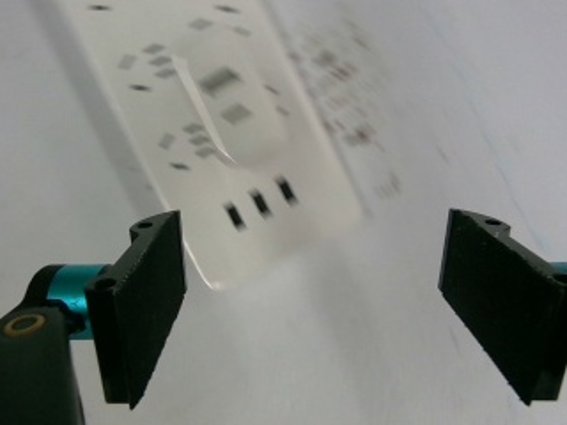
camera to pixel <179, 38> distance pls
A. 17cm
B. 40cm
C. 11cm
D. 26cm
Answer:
A. 17cm
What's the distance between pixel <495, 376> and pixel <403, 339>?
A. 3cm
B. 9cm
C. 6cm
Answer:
C. 6cm
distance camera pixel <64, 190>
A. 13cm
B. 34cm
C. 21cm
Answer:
C. 21cm
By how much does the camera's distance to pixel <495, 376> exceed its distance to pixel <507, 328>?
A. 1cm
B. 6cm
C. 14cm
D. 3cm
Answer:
C. 14cm
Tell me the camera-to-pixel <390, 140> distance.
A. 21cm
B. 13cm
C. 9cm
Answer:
A. 21cm
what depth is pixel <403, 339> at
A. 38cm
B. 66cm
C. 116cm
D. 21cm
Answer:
D. 21cm
